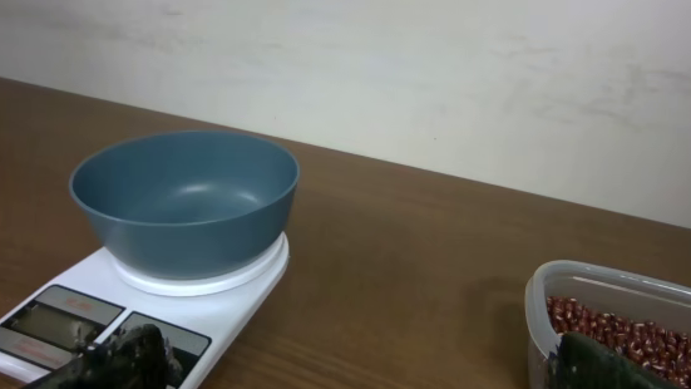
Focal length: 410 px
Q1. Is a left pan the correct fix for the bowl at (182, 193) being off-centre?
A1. yes

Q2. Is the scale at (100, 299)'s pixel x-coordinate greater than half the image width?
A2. no

